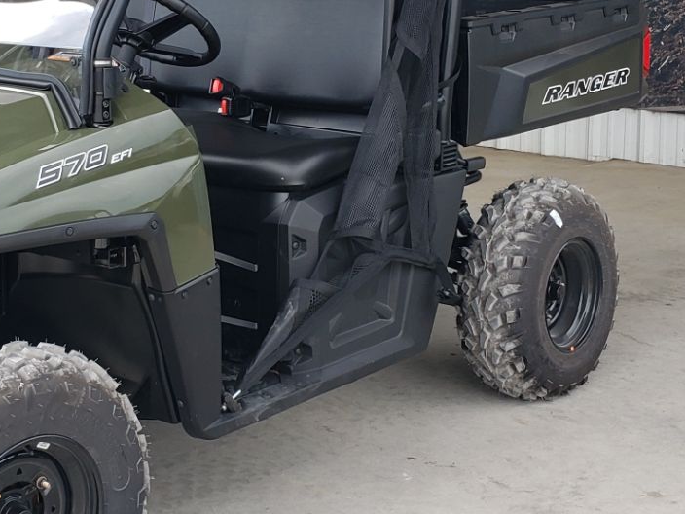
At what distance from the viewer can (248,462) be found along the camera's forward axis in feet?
12.7

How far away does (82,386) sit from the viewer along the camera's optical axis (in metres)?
2.79

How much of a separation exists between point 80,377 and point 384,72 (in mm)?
1203

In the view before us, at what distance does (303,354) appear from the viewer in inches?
141

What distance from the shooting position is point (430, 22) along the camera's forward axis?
366cm

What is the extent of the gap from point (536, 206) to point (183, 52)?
129 centimetres

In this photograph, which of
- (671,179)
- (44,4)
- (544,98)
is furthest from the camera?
(671,179)

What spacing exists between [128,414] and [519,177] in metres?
5.29

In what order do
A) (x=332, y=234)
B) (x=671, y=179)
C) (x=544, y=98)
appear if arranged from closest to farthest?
1. (x=332, y=234)
2. (x=544, y=98)
3. (x=671, y=179)

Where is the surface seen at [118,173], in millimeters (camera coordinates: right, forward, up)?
(-442, 2843, 163)

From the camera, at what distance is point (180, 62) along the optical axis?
132 inches

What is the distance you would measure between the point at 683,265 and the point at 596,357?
5.23ft

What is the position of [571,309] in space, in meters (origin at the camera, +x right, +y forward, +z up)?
(0.69, 4.48, -0.15)

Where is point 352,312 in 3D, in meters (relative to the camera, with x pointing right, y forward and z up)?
(0.02, 3.71, -0.14)

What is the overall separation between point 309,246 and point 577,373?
1.18m

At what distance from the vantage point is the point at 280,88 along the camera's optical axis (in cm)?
411

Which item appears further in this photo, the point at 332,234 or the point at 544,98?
the point at 544,98

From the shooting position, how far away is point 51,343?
3.12 metres

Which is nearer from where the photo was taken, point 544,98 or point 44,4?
point 44,4

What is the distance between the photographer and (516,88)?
4092 millimetres

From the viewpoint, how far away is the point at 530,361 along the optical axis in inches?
165

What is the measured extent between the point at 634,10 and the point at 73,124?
7.94ft

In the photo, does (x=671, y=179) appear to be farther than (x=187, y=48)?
Yes
